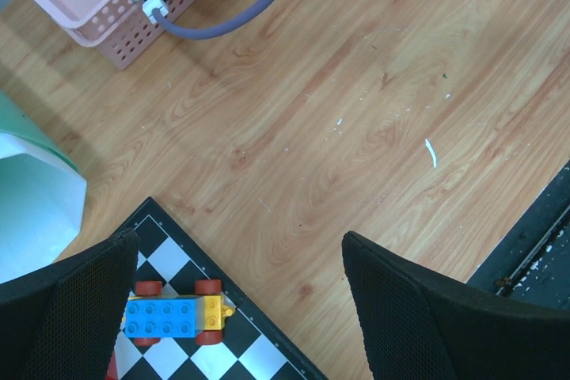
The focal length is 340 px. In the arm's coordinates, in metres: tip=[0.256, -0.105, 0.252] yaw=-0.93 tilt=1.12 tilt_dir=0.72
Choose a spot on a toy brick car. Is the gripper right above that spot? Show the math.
Toy brick car: at (161, 316)
Where the gripper would land: (274, 261)
Offset right in the image ≈ -0.092 m
Offset up in the image ≈ -0.052 m
Image right, in the arm's axes = (cos(yaw), sin(yaw)) = (cos(-0.93), sin(-0.93)) = (0.598, -0.802)
Image up, in the arm's axes = (-sin(yaw), cos(yaw)) = (0.802, 0.598)
Move = offset right × image right + offset up × image up = -0.092 × (0.598, -0.802) + (-0.052) × (0.802, 0.598) = (-0.097, 0.043) m
Goal = tip + move = (0.256, -0.105) + (-0.097, 0.043) = (0.159, -0.062) m
Distance to move = √((-0.097)² + 0.043²) = 0.106 m
Lined up (within 0.02 m)? 0.106 ≥ 0.02, so no
